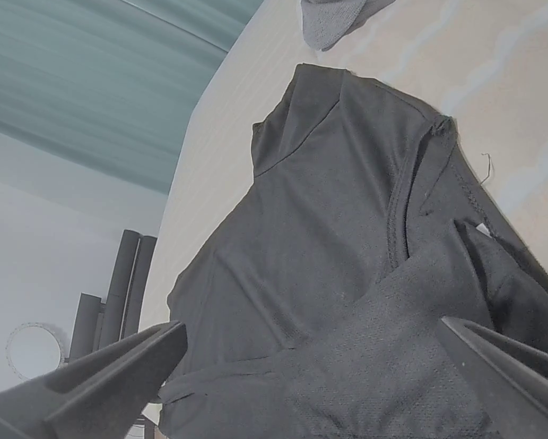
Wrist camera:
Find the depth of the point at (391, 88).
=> 18.7 cm
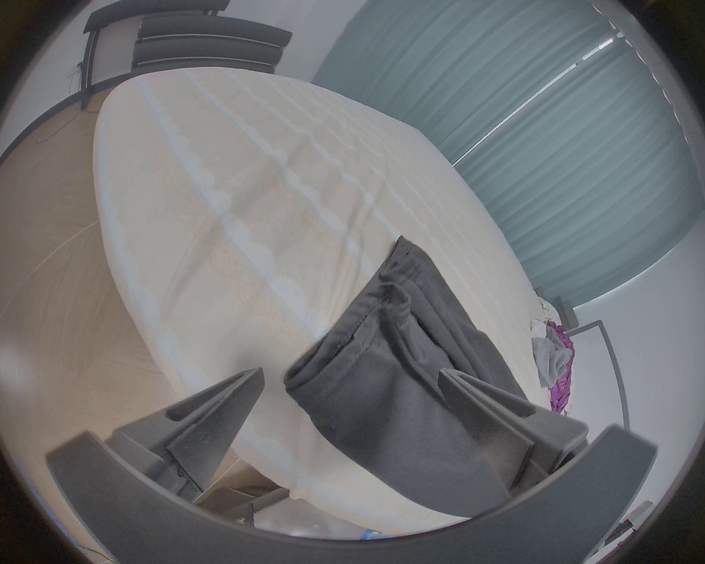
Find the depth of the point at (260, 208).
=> 13.3 cm
